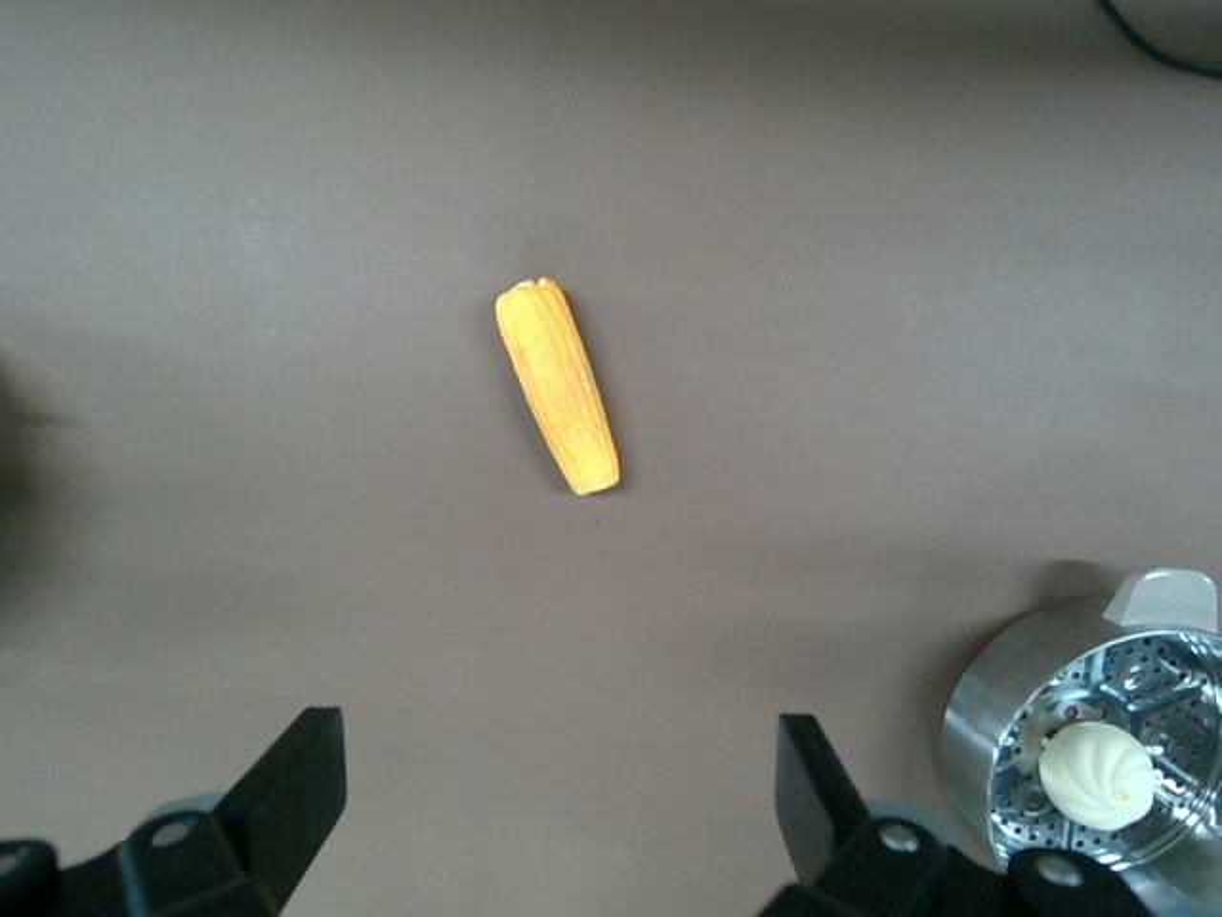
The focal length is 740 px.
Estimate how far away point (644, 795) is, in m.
0.593
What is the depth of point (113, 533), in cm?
56.2
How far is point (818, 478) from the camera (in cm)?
56.3
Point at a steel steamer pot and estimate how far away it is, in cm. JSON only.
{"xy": [1012, 707], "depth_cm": 51.0}
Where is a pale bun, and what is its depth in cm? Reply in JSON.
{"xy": [1096, 768], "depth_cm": 54.4}
